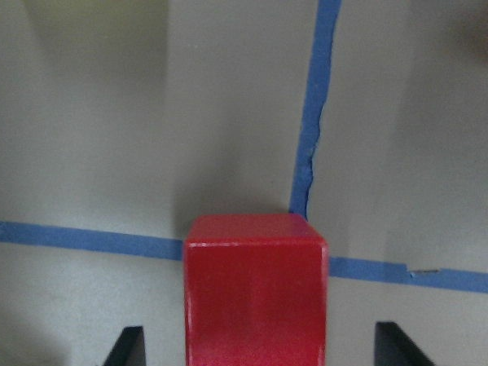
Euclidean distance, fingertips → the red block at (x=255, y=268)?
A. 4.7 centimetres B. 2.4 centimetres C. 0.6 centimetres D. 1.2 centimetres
A
